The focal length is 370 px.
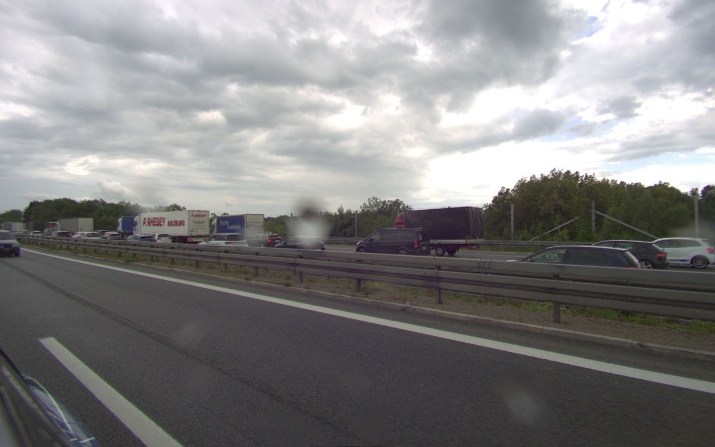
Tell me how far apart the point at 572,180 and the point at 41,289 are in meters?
63.3

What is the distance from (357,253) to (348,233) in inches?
1605

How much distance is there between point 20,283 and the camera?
34.1 ft

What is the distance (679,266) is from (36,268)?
1874 cm

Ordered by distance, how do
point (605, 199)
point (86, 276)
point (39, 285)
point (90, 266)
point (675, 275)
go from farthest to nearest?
point (605, 199)
point (90, 266)
point (86, 276)
point (39, 285)
point (675, 275)

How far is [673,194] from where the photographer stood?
65582mm

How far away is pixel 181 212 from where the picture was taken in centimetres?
4244

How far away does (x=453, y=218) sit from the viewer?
24607mm

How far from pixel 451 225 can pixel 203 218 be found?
29.5m

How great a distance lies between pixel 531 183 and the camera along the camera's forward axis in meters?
60.2

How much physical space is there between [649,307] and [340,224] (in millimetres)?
45455

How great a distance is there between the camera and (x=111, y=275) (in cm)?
1191

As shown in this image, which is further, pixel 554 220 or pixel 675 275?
pixel 554 220

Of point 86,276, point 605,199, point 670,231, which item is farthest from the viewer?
point 605,199

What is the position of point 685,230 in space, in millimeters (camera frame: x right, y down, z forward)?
(30319, 732, 33834)

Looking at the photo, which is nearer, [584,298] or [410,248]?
[584,298]

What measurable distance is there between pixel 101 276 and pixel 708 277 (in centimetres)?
1428

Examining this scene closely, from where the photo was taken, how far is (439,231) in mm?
25183

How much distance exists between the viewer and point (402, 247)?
74.8 ft

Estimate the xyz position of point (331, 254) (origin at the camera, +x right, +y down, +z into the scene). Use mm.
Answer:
(-485, 739, 8734)

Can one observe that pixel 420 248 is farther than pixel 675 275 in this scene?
Yes

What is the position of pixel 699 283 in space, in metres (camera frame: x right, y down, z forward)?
(4.20, 0.72, 4.49)

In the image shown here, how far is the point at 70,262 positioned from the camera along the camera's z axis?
56.2ft
